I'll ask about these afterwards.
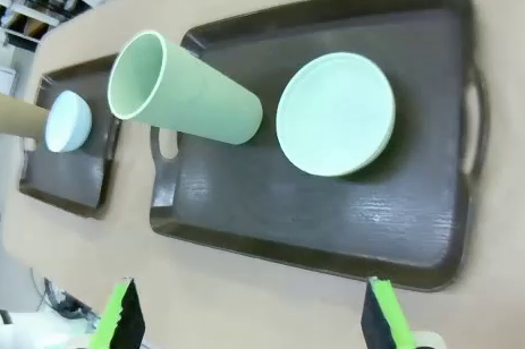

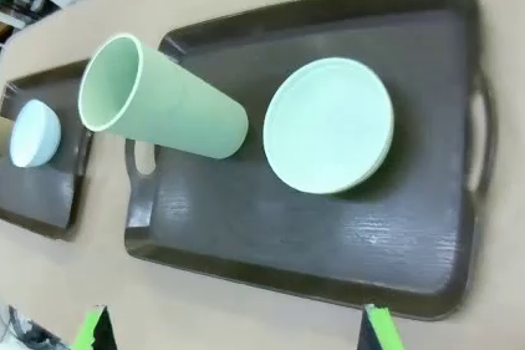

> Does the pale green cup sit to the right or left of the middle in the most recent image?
Left
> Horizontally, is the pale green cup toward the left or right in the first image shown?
Left
